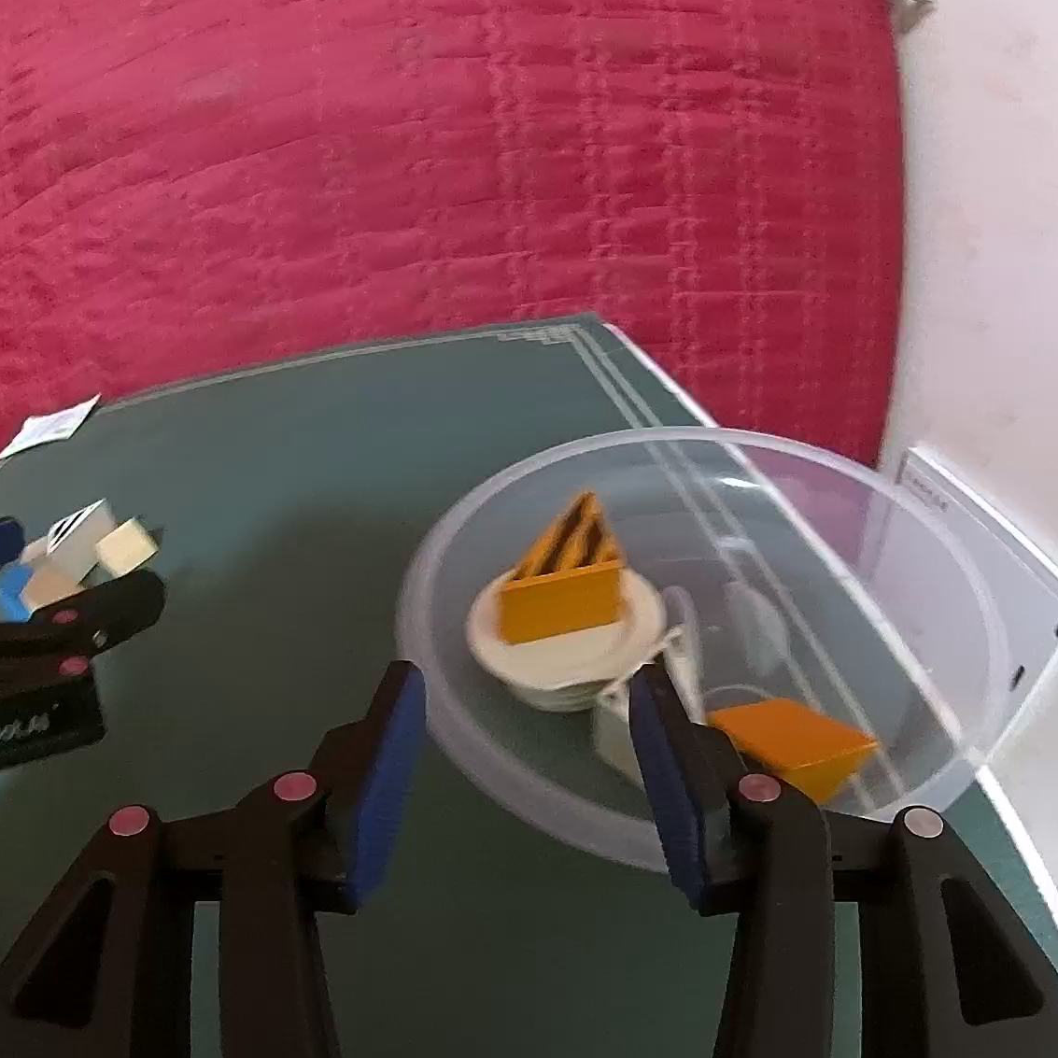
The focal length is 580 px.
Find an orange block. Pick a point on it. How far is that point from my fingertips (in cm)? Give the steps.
Where the fingertips would meet: at (528, 685), depth ≈ 12.9 cm
Orange block: at (565, 583), depth ≈ 18.0 cm
Forward = object depth − fingertip depth = 18.0 − 12.9 = 5.1 cm
Right of the fingertips ≈ 1.2 cm
Down from the fingertips ≈ -1.9 cm
Total distance = √(forward² + right² + down²) = √(5.1² + 1.2² + (-1.9)²) = 5.6 cm
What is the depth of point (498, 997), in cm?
11.2
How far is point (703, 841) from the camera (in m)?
0.068
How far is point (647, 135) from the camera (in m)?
0.562
